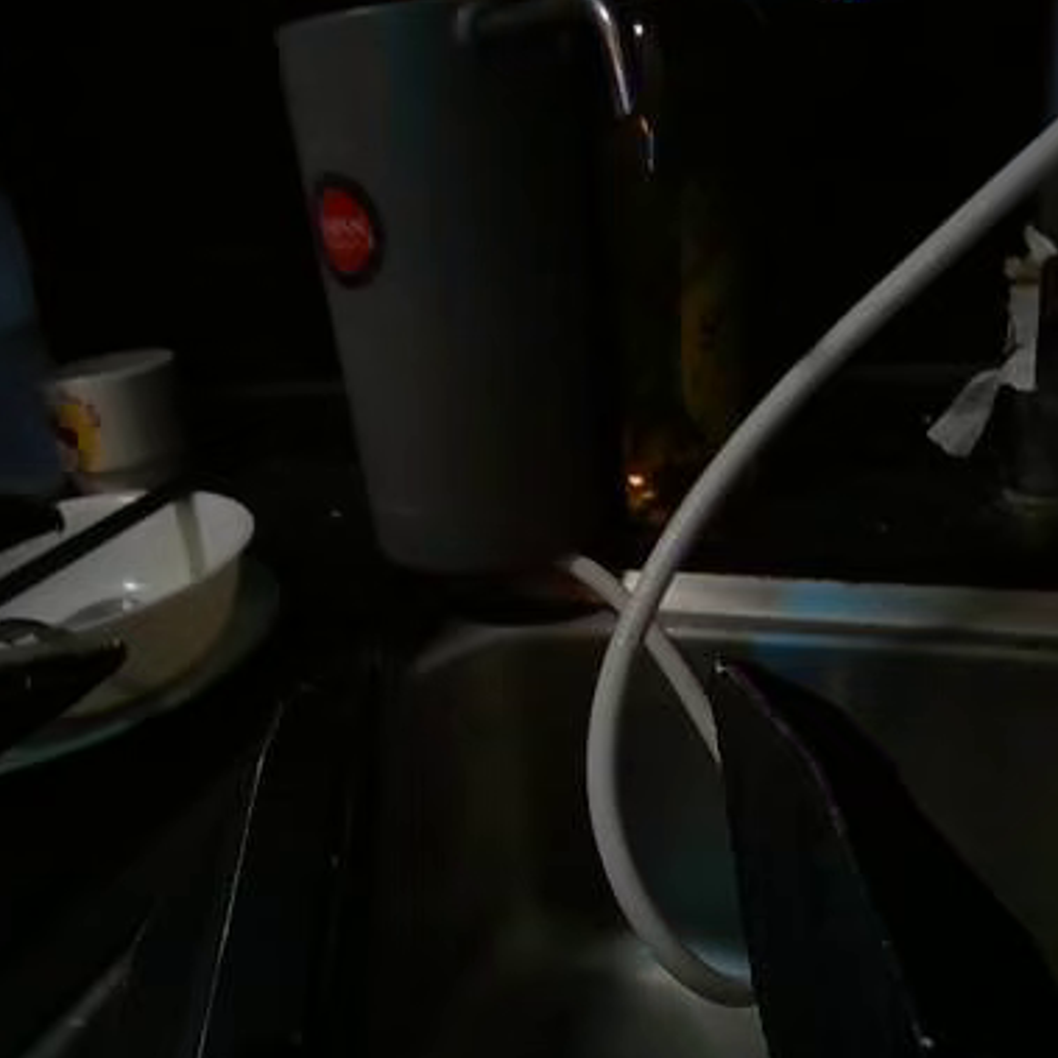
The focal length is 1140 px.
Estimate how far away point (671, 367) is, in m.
0.508
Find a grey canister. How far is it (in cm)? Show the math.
Position in the image: (442, 288)
Opposite edges: (330, 310), (607, 255)
Span in the image = sqrt((607 - 330)^2 + (310 - 255)^2) = 282 px
Actual span: about 12.3 cm
Depth = focal length * actual span / span in the image = 1140 * 12.3 / 282 = 49.7 cm
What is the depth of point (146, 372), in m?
0.675
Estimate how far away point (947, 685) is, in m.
0.460
